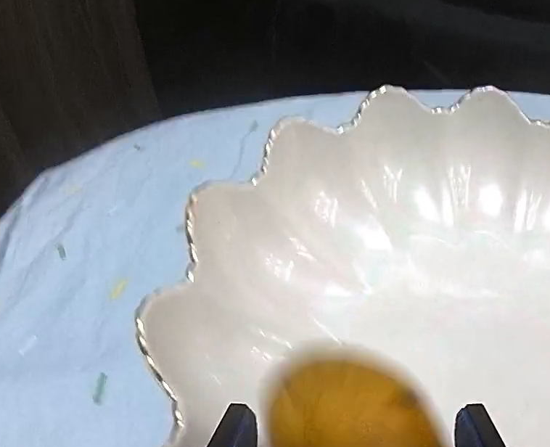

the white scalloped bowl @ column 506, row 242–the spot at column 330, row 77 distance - 367 millimetres
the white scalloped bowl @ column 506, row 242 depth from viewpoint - 224 millimetres
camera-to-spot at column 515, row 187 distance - 228 millimetres
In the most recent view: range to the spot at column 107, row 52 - 582 millimetres
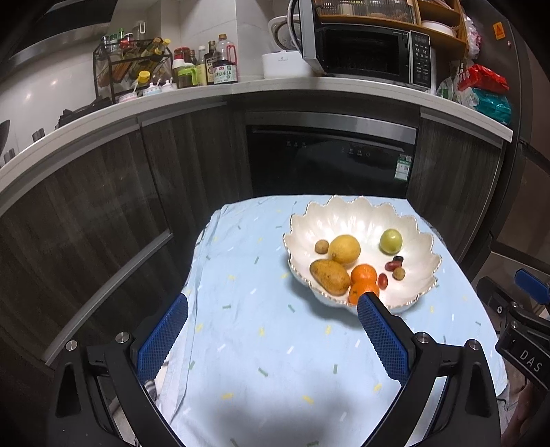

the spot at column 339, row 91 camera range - 489 millimetres
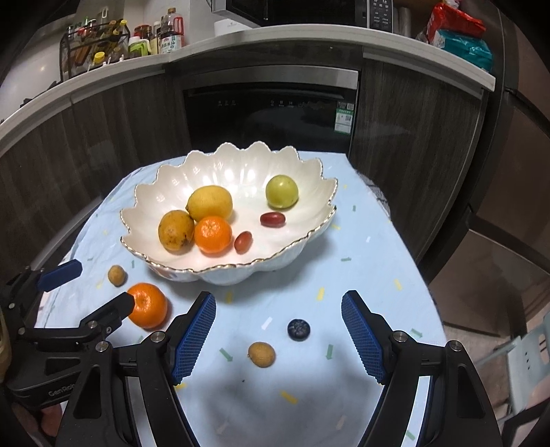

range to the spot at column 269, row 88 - 477 millimetres
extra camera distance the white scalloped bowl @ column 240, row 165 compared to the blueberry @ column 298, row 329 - 177 millimetres
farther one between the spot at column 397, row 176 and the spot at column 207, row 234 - the spot at column 397, row 176
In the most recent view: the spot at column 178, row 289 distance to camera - 218 millimetres
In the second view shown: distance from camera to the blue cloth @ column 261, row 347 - 260 millimetres
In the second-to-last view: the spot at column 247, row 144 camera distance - 754 millimetres
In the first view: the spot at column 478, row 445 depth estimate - 80 millimetres
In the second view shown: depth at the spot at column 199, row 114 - 553 millimetres
